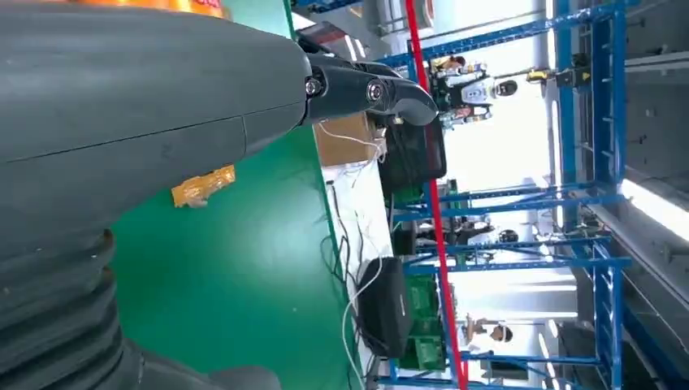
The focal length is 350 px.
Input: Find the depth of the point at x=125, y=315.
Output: 35.4 cm
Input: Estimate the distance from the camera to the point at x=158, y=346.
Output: 38.6 cm
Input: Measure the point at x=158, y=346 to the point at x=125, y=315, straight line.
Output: 5.8 cm
